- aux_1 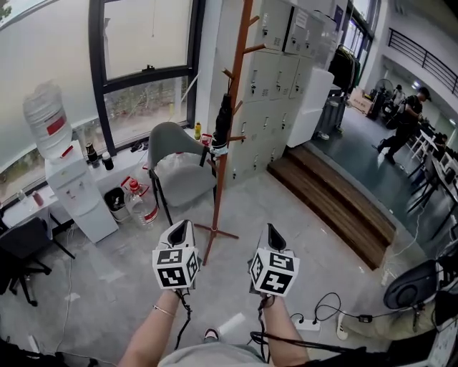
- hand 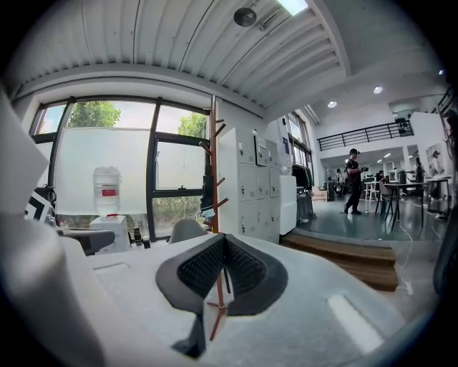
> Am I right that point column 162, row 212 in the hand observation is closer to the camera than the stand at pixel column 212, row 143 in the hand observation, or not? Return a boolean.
False
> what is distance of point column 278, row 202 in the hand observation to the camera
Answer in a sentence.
In camera coordinates, point column 278, row 202 in the hand observation has a depth of 158 cm.
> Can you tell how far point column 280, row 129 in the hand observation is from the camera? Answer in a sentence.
In camera coordinates, point column 280, row 129 in the hand observation has a depth of 263 cm.
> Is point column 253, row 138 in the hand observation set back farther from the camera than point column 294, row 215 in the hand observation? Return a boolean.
False
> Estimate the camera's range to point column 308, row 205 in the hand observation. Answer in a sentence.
Point column 308, row 205 in the hand observation lies at roughly 226 cm from the camera.
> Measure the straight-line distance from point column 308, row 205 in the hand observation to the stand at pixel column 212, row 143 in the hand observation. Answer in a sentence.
The direct distance between point column 308, row 205 in the hand observation and the stand at pixel column 212, row 143 in the hand observation works out to 278 cm.
